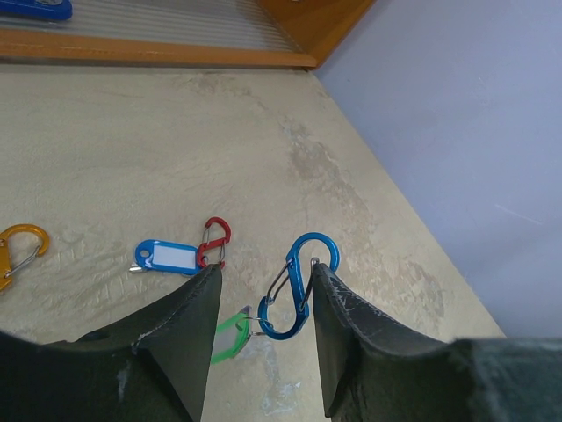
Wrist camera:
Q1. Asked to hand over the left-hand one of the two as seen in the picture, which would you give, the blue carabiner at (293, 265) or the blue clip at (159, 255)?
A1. the blue clip

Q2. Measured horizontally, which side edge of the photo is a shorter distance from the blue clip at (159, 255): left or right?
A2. left

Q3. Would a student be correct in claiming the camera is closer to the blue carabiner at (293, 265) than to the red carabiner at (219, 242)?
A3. yes

